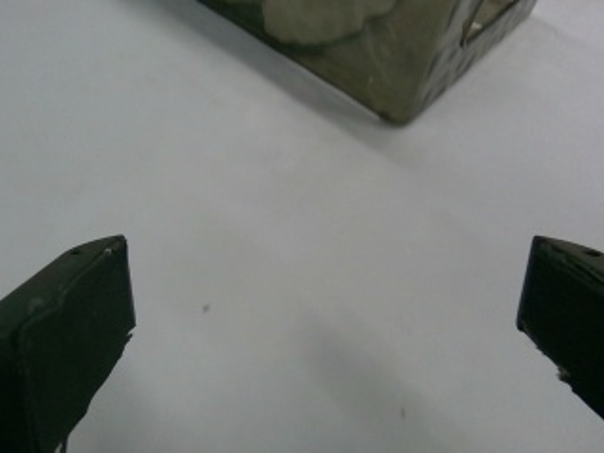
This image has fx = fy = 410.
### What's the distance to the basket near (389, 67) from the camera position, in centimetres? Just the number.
18.7

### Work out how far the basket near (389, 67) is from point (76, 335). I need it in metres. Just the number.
0.169

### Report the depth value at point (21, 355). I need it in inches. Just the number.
2.2

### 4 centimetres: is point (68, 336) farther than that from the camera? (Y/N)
Y

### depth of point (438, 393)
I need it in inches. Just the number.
6.0

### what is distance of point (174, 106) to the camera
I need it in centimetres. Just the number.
21.6

